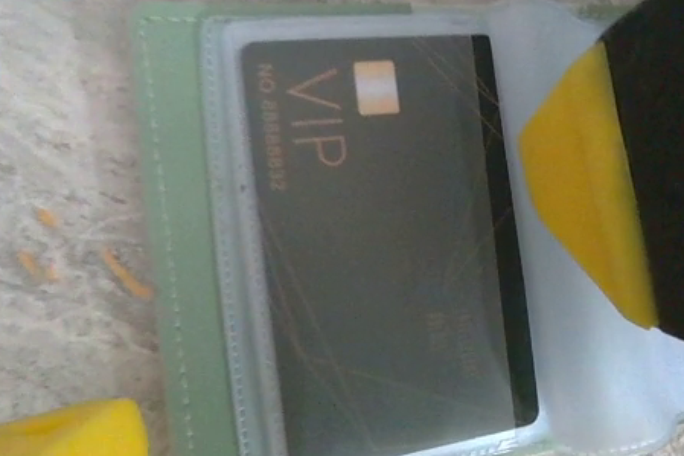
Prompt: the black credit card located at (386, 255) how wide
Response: Maybe 5.2 centimeters.

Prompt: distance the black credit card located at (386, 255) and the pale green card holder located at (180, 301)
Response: roughly 4.1 centimeters

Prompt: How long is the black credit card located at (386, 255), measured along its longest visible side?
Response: Estimated 8.5 centimeters.

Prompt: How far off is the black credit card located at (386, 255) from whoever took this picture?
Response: Depth: 12.2 centimeters.

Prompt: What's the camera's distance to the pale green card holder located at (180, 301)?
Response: The camera is 11.6 centimeters from the pale green card holder located at (180, 301).

